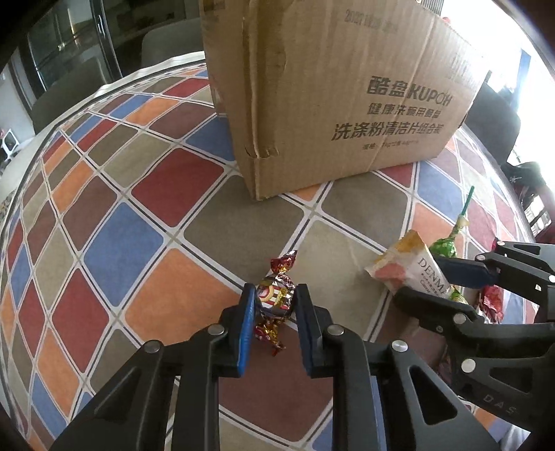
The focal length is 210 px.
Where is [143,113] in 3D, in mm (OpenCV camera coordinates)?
(-188, -175, 224)

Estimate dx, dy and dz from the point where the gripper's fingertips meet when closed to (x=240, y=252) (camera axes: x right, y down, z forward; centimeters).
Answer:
(-2.2, -2.4, 0.9)

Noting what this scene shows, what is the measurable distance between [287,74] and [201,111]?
192 millimetres

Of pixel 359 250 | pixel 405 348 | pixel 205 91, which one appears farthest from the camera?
pixel 205 91

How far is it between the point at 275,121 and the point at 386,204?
0.394ft

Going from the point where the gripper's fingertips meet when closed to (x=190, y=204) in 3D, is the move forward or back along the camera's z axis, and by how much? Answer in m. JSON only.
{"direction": "forward", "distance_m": 0.024}

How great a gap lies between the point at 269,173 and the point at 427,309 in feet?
0.401

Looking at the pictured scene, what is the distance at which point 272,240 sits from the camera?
0.472 ft

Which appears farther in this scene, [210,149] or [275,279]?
[210,149]

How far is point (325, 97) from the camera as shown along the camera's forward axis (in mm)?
87

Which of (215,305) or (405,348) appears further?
(215,305)

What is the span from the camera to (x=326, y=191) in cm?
16.4

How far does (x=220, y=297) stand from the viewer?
0.126 meters

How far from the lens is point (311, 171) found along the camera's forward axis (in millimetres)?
141

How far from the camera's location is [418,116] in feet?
0.379

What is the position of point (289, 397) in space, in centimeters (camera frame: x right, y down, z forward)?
(0.9, 9.6, 10.0)

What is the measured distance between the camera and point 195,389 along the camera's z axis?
48 mm

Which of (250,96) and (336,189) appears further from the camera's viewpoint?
(336,189)

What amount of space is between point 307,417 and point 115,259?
17.6 centimetres

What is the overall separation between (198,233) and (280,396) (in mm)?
120

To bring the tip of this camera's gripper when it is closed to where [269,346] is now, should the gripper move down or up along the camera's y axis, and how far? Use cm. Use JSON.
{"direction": "down", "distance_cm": 3.0}

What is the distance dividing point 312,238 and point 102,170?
237 millimetres

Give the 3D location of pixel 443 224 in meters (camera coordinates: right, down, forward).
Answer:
(0.160, -0.010, 0.155)

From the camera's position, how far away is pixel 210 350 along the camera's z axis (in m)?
0.066

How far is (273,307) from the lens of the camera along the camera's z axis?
11.0 centimetres

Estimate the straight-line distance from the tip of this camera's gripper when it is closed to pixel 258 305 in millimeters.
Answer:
20

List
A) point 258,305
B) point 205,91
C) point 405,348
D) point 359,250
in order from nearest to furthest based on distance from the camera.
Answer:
point 405,348 → point 258,305 → point 359,250 → point 205,91
